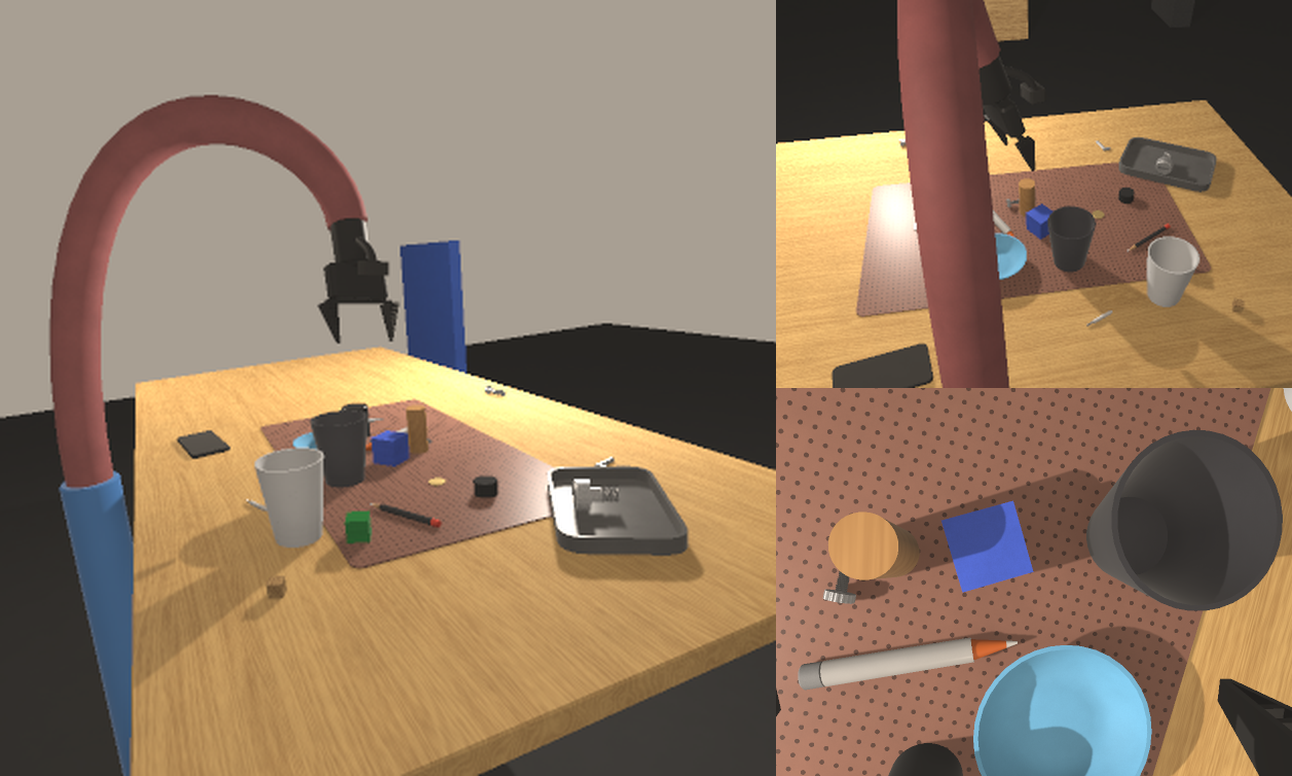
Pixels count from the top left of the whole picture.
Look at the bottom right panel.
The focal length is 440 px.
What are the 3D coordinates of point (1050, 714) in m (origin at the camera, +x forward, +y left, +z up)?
(0.306, -0.011, -0.093)

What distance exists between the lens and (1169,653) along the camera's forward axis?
320 millimetres

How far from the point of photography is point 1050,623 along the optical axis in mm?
308

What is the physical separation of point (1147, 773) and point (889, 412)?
0.313 metres

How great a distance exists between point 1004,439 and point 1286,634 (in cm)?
25.6

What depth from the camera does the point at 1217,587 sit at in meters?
0.234

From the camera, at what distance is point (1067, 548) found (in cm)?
30.8

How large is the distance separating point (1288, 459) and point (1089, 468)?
15.5 cm

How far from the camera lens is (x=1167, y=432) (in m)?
0.315

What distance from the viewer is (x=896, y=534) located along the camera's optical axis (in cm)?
22.0

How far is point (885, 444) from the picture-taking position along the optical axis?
0.291m

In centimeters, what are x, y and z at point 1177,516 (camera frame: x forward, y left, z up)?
(29.7, -9.7, 4.5)

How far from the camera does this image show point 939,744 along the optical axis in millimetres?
301

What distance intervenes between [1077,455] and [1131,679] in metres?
0.159

